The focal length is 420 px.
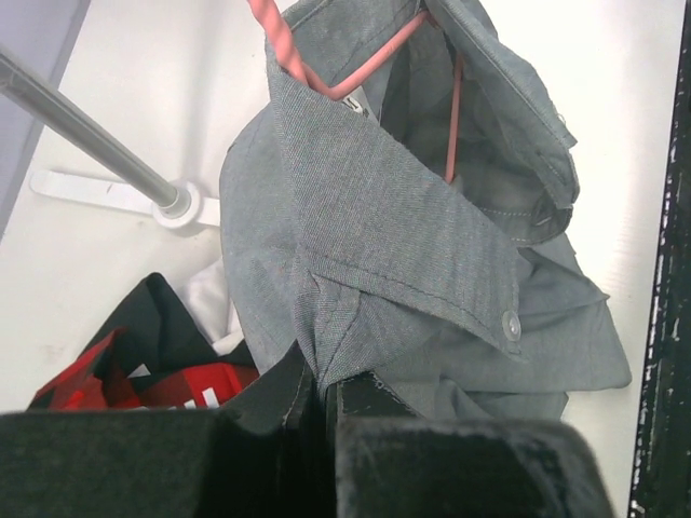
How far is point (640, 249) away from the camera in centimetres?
39.7

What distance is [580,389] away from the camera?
0.330 metres

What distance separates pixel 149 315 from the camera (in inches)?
13.54

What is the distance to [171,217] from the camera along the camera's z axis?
439 mm

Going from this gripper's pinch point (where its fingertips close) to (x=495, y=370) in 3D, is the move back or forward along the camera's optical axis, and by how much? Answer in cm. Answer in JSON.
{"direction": "forward", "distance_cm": 18.3}

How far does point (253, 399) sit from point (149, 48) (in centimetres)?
58.3

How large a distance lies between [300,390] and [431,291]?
0.157ft

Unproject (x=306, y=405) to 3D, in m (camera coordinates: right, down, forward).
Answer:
(-0.008, 0.027, 0.080)

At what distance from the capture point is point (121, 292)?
0.461 metres

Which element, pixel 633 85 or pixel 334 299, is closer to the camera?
pixel 334 299

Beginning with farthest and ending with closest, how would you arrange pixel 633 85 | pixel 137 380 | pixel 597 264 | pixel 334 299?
pixel 633 85, pixel 597 264, pixel 137 380, pixel 334 299

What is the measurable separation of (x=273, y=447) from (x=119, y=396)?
330 millimetres

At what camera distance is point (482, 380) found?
1.084 ft

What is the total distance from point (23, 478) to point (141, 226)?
0.496m

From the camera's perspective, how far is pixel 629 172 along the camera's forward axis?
0.413m

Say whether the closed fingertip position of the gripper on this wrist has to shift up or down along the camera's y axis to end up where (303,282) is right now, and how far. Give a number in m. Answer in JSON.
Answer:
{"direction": "up", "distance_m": 0.020}

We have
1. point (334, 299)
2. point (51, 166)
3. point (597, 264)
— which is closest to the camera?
point (334, 299)

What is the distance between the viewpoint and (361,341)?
10.2 centimetres

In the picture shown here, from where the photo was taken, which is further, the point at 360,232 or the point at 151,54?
the point at 151,54

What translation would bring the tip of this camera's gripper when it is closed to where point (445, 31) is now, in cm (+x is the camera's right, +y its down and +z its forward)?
(4.9, -12.5, 3.3)

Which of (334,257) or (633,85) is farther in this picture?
(633,85)

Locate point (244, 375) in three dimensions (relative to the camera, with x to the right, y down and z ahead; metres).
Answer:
(-0.083, 0.088, 0.328)

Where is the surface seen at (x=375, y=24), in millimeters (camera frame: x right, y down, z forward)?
(9, -89, 155)

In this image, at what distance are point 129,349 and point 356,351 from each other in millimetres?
306

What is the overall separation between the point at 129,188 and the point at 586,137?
49.3 cm

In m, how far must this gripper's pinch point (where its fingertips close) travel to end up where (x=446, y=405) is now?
0.208

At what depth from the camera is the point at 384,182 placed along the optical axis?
0.362ft
